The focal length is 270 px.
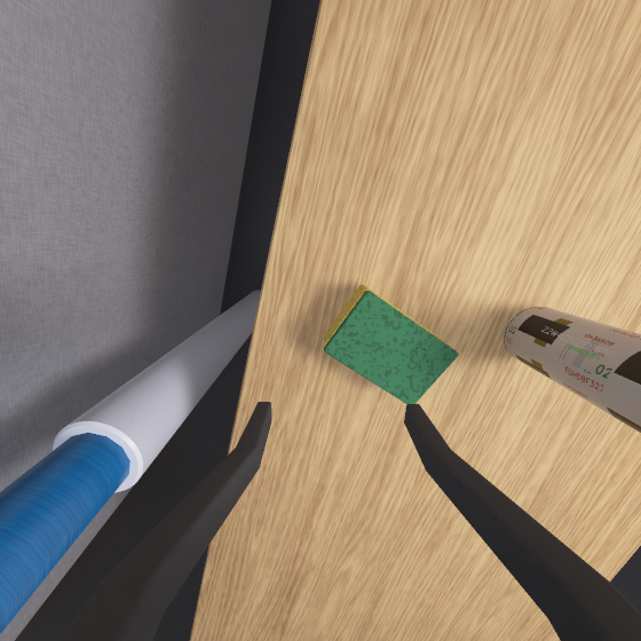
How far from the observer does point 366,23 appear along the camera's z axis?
0.19m

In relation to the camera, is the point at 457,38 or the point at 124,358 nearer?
the point at 457,38

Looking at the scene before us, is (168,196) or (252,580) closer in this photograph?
(252,580)

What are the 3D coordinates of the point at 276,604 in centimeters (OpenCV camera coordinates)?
(-6.0, 38.4, 35.9)

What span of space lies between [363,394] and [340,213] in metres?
0.17

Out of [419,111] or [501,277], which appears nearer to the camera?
[419,111]

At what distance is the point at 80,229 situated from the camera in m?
0.34

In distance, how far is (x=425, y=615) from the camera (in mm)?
365

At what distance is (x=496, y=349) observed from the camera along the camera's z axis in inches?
10.01

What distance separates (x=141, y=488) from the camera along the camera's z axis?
4.042 ft

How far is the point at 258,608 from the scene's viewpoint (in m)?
0.36

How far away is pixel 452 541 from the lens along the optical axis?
0.33 m

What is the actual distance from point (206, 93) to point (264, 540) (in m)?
0.78

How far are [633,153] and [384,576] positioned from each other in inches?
19.92

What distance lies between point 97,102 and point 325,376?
421 mm

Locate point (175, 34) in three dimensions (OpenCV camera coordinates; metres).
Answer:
(-0.226, -0.446, 0.416)

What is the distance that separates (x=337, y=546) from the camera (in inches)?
12.92
